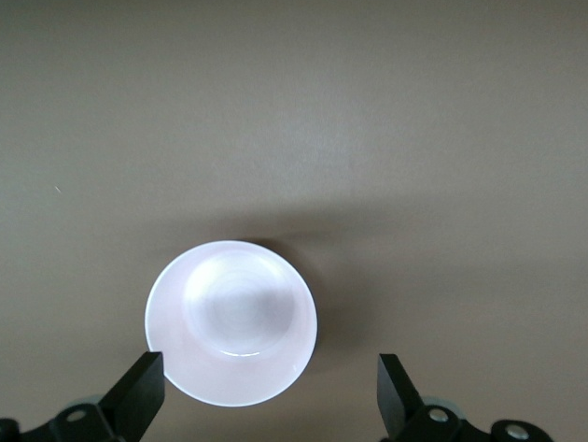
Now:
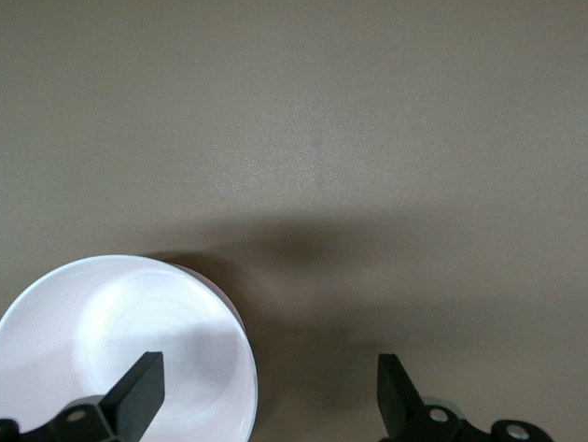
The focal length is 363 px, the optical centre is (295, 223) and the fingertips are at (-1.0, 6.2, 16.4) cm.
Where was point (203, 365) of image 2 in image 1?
[270, 316]
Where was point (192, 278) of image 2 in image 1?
[264, 256]
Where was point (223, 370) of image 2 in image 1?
[284, 319]
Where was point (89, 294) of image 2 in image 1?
[193, 269]
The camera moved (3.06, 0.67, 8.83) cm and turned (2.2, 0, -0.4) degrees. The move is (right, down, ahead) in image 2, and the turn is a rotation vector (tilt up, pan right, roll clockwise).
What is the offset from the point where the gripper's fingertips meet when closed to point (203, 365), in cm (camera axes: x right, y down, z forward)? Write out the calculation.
Same point in image 1: (270, 316)
Lens distortion: small
Corrected for the turn = (270, 316) rotated by (-2.2, 0, 0.4) degrees = (269, 331)
Disparity in x = 269 - 203 = 66 px
Pixels from centre = 269 - 295 = -26 px
Depth = (focal length * move right - pixels from centre * move ahead) / disparity = (363 * 3.06 - (-26) * 8.83) / 66 = (1110.78 - (-229.58)) / 66 = 1340.36 / 66 = 20.3 cm
Right of the camera = (x - centre x) * depth / focal length = (203 - 295) * 20.3 / 363 = -5.1 cm
Down from the camera = (y - centre y) * depth / focal length = (365 - 223) * 20.3 / 363 = 7.9 cm
Offset = (right, down, depth) - fingertips = (-5.1, 7.9, 20.3) - (-1.0, 6.2, 16.4) = (-4.1, 1.7, 3.9) cm
Between the fingers? no
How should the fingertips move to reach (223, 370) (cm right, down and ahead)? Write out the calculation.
Same point in image 1: (284, 319)
Lens distortion: small
Corrected for the turn = (284, 319) rotated by (-2.2, 0, 0.4) degrees = (283, 334)
Disparity in x = 283 - 223 = 60 px
Pixels from centre = 283 - 295 = -12 px
Depth = (focal length * move right - pixels from centre * move ahead) / disparity = (363 * 3.06 - (-12) * 8.83) / 60 = (1110.78 - (-105.96)) / 60 = 1216.74 / 60 = 20.3 cm
Right of the camera = (x - centre x) * depth / focal length = (223 - 295) * 20.3 / 363 = -4.0 cm
Down from the camera = (y - centre y) * depth / focal length = (370 - 223) * 20.3 / 363 = 8.2 cm
Offset = (right, down, depth) - fingertips = (-4.0, 8.2, 20.3) - (-1.0, 6.2, 16.4) = (-3.0, 2.0, 3.9) cm
Between the fingers? no
